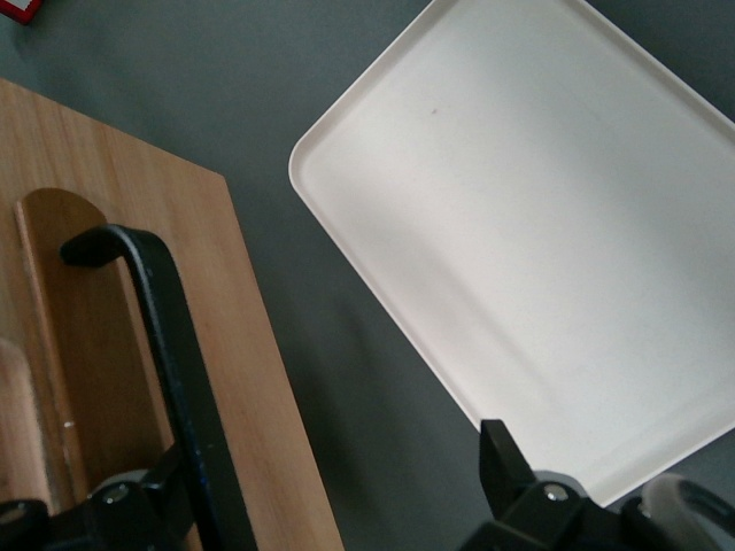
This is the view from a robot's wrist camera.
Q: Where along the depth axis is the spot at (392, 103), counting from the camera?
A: 391 mm.
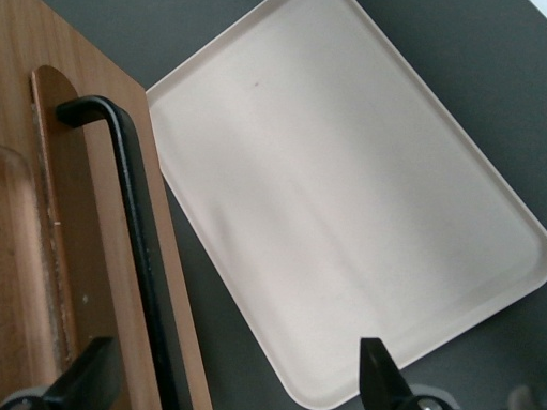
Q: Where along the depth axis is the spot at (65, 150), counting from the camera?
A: 171 mm.
